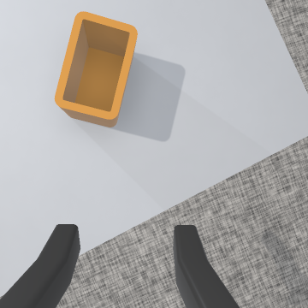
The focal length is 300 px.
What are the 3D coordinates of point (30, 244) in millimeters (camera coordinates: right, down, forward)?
(-151, 110, 364)

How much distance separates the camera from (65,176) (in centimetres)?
37.1

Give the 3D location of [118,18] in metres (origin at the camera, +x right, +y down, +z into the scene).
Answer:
(-0.045, -0.172, 0.382)

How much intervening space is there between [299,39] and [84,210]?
0.366 m

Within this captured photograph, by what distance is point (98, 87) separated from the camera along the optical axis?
1.229 ft

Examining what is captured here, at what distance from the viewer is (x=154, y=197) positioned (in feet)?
1.266

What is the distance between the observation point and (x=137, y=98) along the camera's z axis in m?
0.384

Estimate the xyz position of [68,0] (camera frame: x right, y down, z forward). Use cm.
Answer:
(-10.7, -19.1, 37.4)

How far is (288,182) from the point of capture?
41.2 centimetres

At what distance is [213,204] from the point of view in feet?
1.302

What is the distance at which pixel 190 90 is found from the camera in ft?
1.292

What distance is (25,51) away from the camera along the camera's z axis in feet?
1.201

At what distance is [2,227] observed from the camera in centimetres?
36.0
